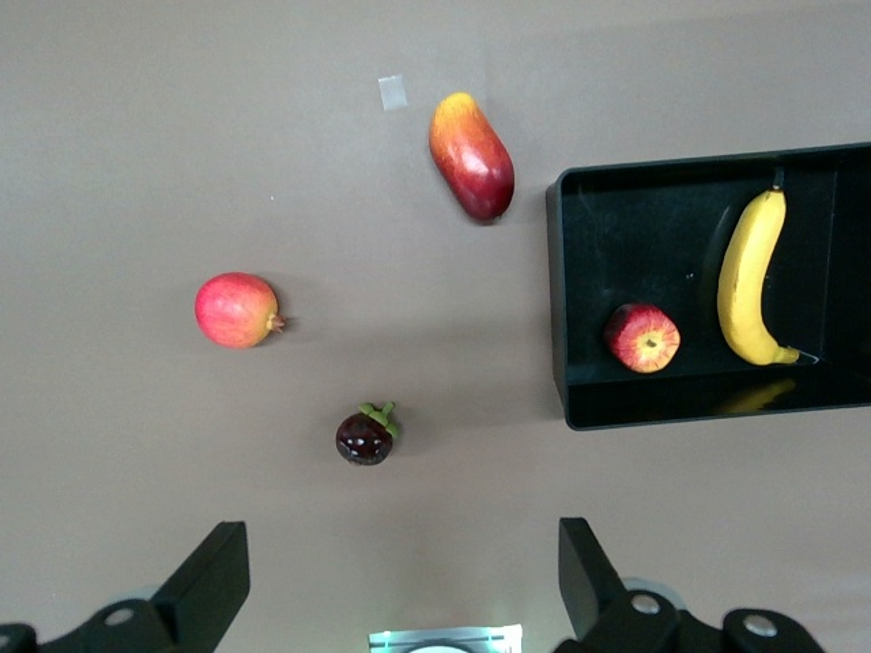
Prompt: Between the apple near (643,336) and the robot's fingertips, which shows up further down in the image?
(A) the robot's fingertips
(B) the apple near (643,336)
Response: (A)

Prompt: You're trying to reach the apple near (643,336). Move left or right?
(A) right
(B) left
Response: (A)

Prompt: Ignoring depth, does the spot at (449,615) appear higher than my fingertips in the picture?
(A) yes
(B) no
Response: (B)

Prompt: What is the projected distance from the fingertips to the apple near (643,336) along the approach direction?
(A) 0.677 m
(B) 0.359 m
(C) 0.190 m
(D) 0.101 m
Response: (B)

